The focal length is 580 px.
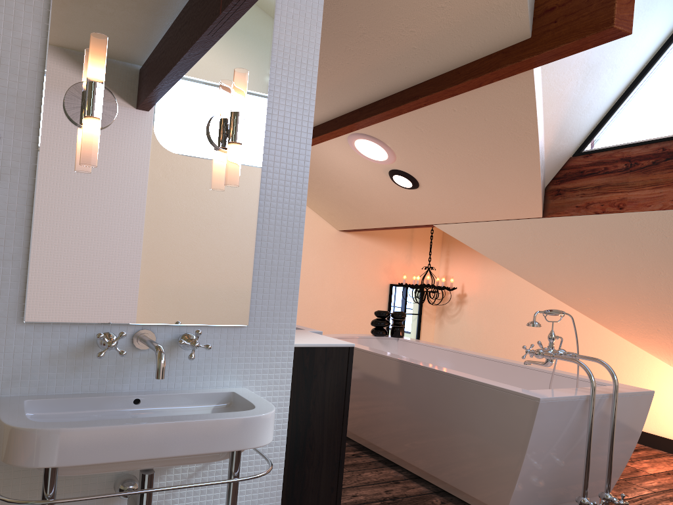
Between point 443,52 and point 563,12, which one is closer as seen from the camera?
point 563,12

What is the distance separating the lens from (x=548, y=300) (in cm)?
520

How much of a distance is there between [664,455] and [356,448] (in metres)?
2.22

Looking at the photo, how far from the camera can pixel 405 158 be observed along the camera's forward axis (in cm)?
385

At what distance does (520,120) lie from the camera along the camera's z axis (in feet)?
9.53

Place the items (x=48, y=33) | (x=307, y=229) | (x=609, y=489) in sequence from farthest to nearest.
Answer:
(x=307, y=229), (x=609, y=489), (x=48, y=33)

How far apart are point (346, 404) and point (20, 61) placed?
1.56 m

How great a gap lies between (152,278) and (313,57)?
87 cm

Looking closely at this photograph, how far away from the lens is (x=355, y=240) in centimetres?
599

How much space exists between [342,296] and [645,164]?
3.37 metres

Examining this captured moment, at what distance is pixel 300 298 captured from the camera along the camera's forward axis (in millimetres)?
5715

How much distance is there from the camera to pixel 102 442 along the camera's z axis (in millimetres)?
1277

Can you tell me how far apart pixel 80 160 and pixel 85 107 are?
0.13m

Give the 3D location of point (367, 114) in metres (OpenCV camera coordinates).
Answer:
(0.18, -0.95, 3.42)

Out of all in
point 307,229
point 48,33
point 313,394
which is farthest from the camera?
point 307,229

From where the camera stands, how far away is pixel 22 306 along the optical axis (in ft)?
4.86

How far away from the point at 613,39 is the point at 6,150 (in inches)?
80.2

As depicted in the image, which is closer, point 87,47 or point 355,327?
point 87,47

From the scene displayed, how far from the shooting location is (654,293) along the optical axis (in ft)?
10.9

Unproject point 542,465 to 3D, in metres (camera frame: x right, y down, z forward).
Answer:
(0.92, 0.85, 2.61)

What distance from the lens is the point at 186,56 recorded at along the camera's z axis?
1.66m

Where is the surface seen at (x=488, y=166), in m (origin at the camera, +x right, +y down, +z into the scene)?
(0.90, -0.64, 3.44)

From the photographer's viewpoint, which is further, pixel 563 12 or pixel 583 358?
pixel 583 358
